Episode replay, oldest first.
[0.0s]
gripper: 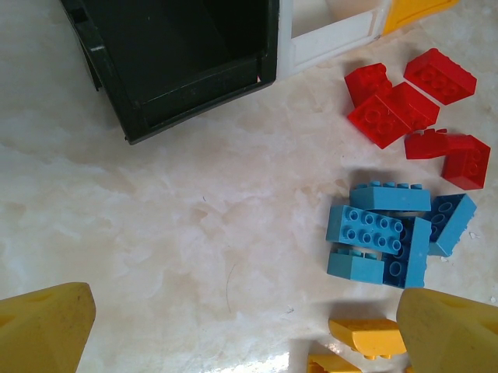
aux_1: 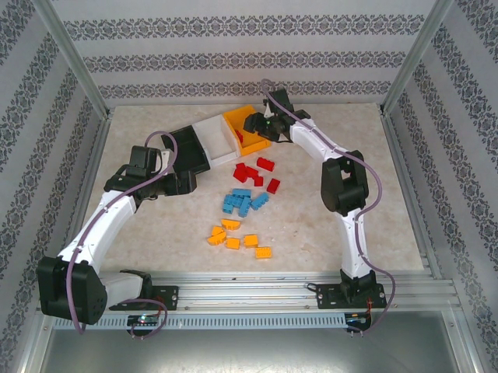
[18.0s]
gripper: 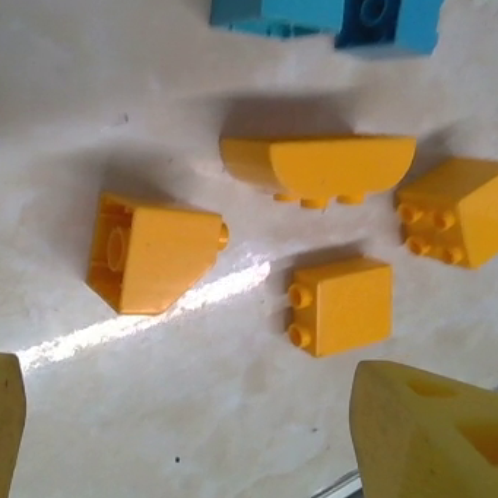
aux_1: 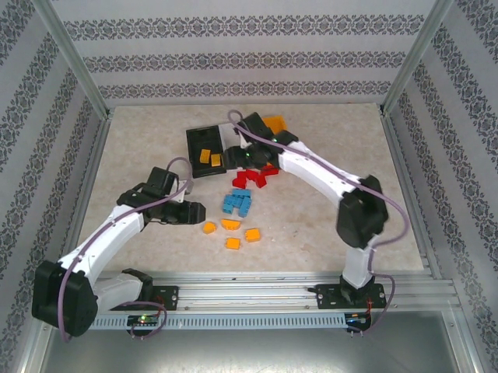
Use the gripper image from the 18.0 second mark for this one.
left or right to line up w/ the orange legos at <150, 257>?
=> left
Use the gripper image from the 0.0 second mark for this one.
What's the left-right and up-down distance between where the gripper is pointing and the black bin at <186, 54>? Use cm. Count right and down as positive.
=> -4.8, -6.2
